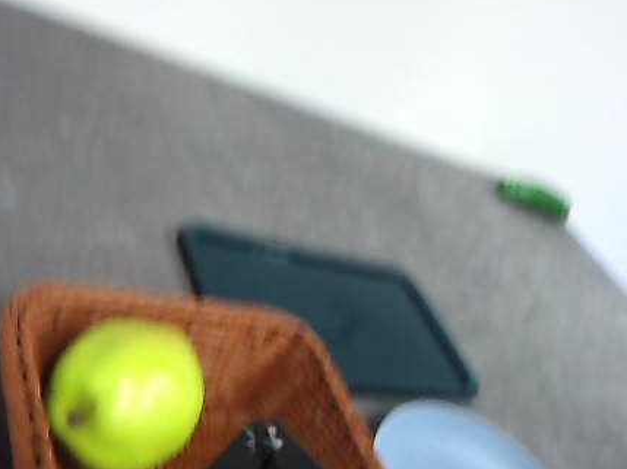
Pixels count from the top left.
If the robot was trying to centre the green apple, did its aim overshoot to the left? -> no
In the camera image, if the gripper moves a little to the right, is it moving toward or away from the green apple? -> away from
